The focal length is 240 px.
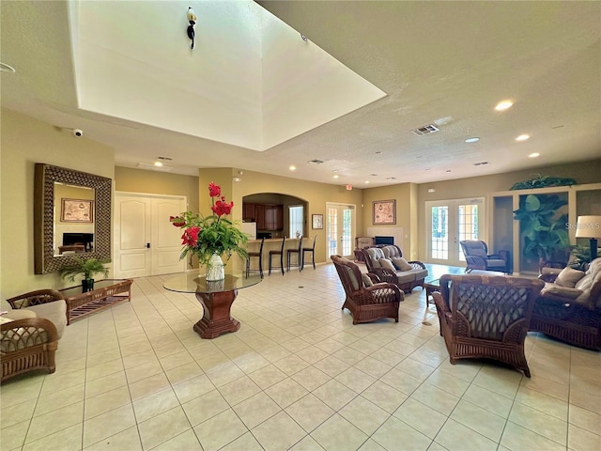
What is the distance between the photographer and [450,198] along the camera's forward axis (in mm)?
8297

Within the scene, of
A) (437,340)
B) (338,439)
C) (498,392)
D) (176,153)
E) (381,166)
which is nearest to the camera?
(338,439)

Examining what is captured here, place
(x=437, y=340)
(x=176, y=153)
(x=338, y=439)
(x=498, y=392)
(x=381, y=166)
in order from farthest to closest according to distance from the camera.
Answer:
(x=381, y=166)
(x=176, y=153)
(x=437, y=340)
(x=498, y=392)
(x=338, y=439)

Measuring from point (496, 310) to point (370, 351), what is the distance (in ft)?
4.34

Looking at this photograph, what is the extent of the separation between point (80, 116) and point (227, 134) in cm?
197

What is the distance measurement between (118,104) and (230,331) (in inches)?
132

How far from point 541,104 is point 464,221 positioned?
5757mm

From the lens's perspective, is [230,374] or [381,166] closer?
[230,374]

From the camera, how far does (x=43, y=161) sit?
11.8 feet

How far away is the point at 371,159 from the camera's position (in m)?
5.57

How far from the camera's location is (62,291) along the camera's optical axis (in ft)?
12.6

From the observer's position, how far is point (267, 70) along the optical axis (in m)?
4.42

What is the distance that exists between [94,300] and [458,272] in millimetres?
8411

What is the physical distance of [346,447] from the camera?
1.57 meters

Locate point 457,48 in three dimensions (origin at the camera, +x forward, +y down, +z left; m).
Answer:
(2.04, -1.48, -1.32)

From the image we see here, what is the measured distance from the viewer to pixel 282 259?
719 centimetres

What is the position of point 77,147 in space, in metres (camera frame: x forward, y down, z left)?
(4.11, -1.30, 3.75)

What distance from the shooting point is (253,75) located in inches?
173

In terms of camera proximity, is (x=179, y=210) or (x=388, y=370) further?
(x=179, y=210)

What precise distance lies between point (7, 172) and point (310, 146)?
4.31 metres

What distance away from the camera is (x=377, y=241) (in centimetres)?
970

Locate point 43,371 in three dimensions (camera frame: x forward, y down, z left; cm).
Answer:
(238, 142, 250)

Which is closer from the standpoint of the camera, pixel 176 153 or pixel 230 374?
pixel 230 374
